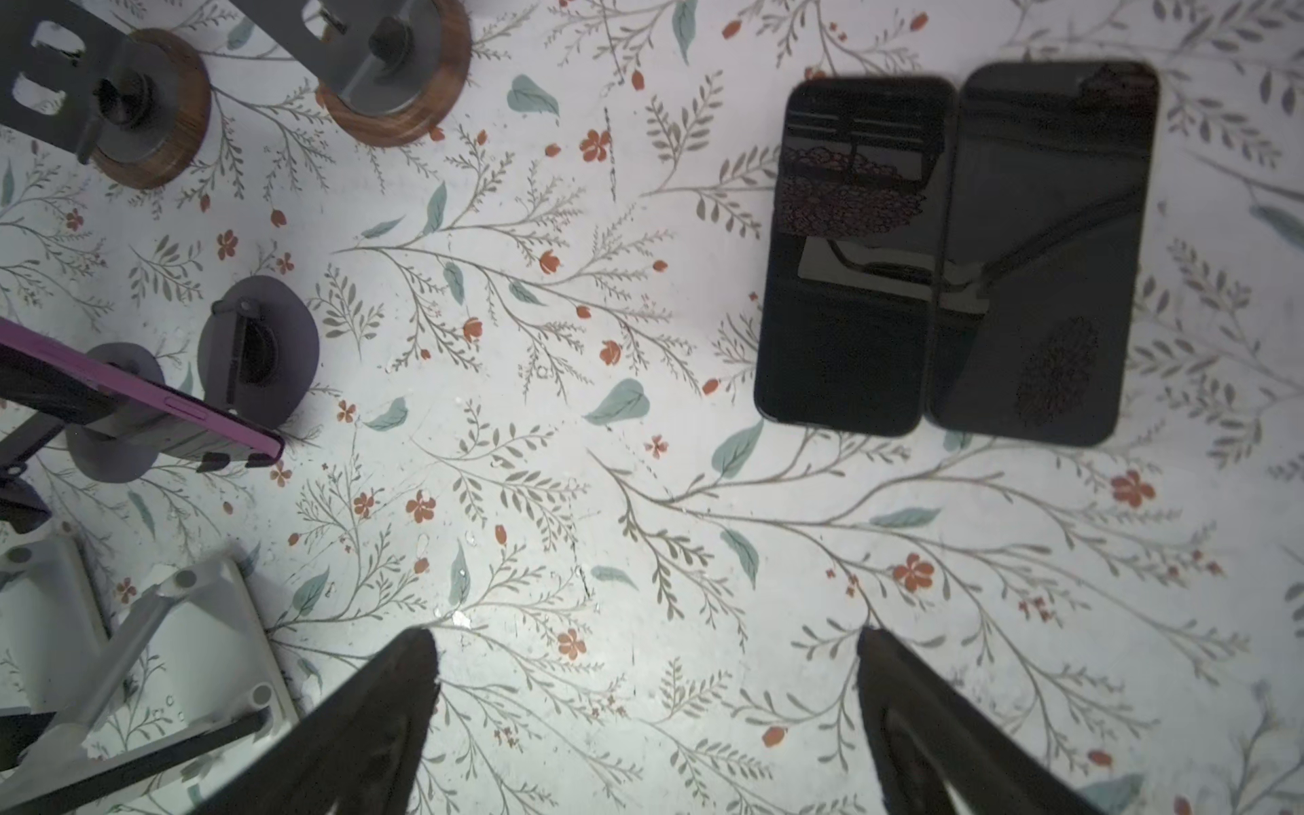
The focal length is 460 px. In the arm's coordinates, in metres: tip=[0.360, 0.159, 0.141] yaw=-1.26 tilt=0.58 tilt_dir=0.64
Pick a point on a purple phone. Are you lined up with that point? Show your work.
Purple phone: pixel (155, 416)
Where the gripper would land: (698, 527)
Gap right in the picture ≈ -0.234 m
Gap up in the picture ≈ 0.051 m
Picture right, in the arm's axes = (cos(yaw), sin(yaw)) = (cos(-1.26), sin(-1.26)) = (0.306, -0.952)
Picture up, in the arm's axes = (-sin(yaw), cos(yaw)) = (0.952, 0.306)
Move = gap right · picture right + gap up · picture up = -0.234 · (0.306, -0.952) + 0.051 · (0.952, 0.306) = (-0.023, 0.238) m
Target = tip + move = (0.360, 0.159) + (-0.023, 0.238) = (0.337, 0.397) m
Length of the move = √((-0.023)² + 0.238²) = 0.239 m
Lined up (within 0.02 m)? 0.239 ≥ 0.02, so no
